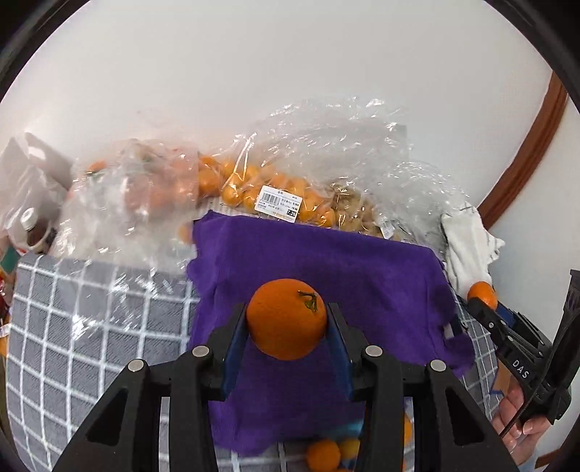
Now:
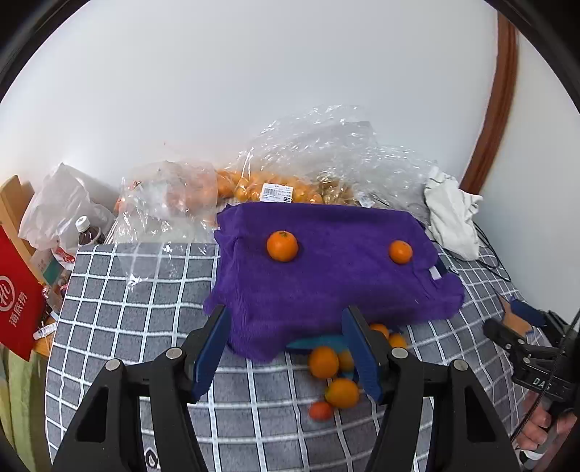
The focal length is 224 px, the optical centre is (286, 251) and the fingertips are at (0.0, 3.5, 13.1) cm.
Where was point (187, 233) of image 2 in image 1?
[150, 253]
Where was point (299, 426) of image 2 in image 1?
out of view
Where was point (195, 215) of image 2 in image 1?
[163, 222]
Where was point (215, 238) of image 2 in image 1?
[187, 274]
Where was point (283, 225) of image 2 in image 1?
[283, 259]
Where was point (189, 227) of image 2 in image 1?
[153, 242]
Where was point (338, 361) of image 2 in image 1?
[339, 451]
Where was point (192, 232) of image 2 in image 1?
[157, 251]
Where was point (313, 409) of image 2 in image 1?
out of view
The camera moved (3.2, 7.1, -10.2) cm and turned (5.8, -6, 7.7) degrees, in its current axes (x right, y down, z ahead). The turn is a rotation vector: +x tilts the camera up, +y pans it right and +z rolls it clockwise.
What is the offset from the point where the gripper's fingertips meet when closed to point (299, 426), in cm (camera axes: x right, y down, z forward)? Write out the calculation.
In image 1: out of view, so can't triangulate
Estimated depth ≈ 16.9 cm
Right of the camera ≈ 1.3 cm
Down from the camera ≈ 17.0 cm
Offset = (right, down, depth) - fingertips = (1.3, 17.0, 16.9) - (0.0, 3.5, 13.1) = (1.3, 13.5, 3.8) cm
If I closed now, would that point be between the fingertips? no
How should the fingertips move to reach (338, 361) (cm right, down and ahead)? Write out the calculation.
In image 1: (339, 451)
Lens distortion: too large to triangulate
Estimated depth ≈ 21.0 cm
Right of the camera ≈ 5.5 cm
Down from the camera ≈ 11.4 cm
Offset = (right, down, depth) - fingertips = (5.5, 11.4, 21.0) - (0.0, 3.5, 13.1) = (5.5, 7.9, 7.9) cm
If I closed now, would that point be between the fingertips? no
